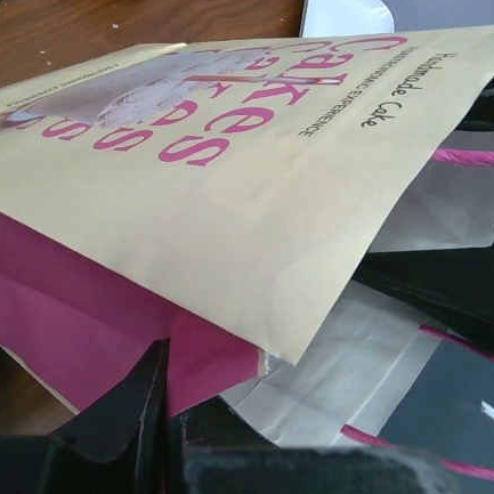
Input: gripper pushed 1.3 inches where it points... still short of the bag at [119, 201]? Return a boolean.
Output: false
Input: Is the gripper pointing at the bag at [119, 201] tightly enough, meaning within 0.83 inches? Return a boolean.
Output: false
